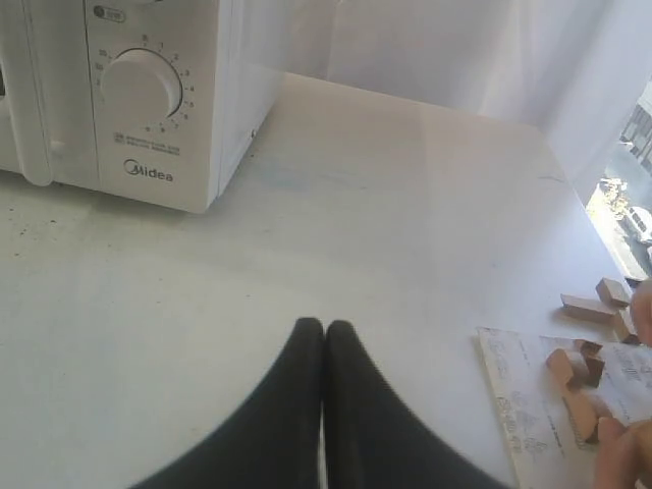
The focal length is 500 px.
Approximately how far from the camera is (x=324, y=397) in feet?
0.308

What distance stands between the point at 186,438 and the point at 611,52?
690mm

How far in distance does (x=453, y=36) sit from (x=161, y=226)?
0.505 metres

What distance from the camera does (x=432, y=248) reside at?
457 mm

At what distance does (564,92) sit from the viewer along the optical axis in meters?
0.730

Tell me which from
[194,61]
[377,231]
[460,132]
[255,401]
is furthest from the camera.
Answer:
[460,132]

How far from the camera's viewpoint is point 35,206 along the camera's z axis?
1.312 ft

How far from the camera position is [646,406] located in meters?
0.343

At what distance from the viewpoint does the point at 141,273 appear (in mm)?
366

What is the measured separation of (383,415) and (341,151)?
1.686 feet

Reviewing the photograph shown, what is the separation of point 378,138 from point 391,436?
0.574m

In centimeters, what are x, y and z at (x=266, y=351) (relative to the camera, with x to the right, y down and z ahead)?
(-3.8, 8.4, 33.0)

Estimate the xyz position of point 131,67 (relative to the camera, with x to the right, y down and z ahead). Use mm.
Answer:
(-119, -96, 312)

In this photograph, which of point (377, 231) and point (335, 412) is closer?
point (335, 412)

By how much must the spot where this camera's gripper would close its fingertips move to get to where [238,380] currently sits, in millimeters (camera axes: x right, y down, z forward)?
(-52, 64, 188)

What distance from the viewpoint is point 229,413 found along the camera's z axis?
29.0 centimetres

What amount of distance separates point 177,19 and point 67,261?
18.5 centimetres

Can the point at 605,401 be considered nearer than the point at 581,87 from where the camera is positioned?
Yes

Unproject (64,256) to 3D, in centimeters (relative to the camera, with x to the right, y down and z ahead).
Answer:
(-18.7, 2.3, 36.4)

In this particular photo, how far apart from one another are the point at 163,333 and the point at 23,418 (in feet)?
0.284

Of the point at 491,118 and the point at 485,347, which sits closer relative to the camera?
the point at 485,347

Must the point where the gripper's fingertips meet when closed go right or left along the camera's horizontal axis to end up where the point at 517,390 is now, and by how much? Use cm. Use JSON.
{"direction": "right", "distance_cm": 13.0}

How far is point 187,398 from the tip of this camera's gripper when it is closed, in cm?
20.2

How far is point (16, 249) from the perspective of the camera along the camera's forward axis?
1.183 ft

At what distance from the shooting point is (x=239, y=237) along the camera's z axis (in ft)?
1.374

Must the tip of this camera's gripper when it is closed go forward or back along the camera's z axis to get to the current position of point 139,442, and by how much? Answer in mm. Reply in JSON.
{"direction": "forward", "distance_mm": 147}

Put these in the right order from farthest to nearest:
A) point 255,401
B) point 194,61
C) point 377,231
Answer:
point 377,231, point 194,61, point 255,401
